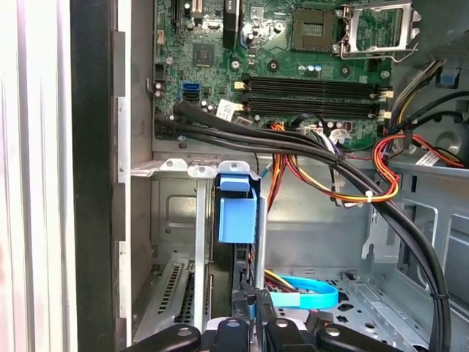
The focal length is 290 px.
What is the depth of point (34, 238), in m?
0.32
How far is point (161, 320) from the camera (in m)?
0.21
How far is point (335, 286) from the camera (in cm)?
31.7
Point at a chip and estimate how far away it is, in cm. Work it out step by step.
Pixel: (313, 25)
Edge pixels: (292, 29), (332, 31)
Size in the image = √((332 − 292)² + (31 − 29)²) = 40 px
Actual size ≈ 4.1 cm
Distance = focal length × actual size / size in the image = 290 × 4.1 / 40 = 29.7 cm
